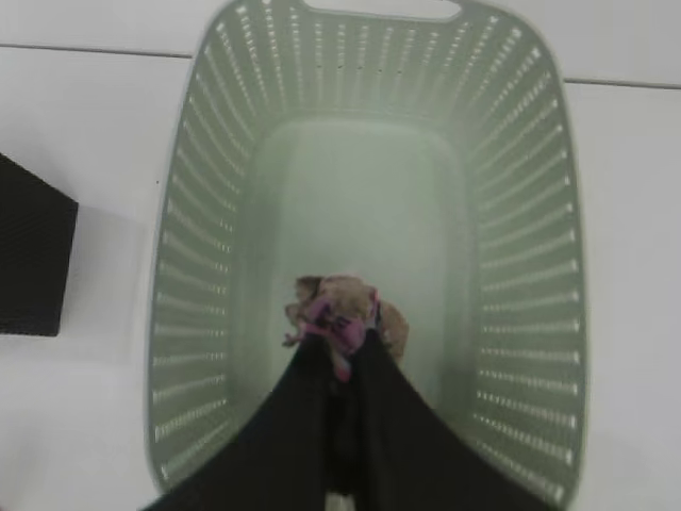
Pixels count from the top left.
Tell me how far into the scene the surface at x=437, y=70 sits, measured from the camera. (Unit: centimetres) 26.4 cm.
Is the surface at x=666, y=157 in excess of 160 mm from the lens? yes
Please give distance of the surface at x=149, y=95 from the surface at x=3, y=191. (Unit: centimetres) About 10.8 cm.
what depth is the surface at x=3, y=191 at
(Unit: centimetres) I'd estimate 21.9 cm.
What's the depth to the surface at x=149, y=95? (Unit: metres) About 0.302 m from the camera.
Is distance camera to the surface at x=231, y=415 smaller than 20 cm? no
